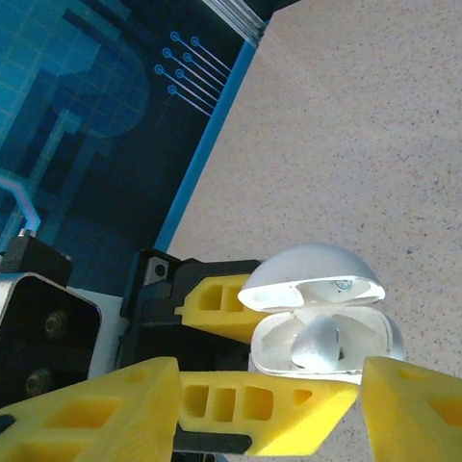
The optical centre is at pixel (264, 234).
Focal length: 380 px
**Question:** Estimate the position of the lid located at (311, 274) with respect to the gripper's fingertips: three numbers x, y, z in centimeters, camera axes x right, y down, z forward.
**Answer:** 1.2, -2.3, 1.7

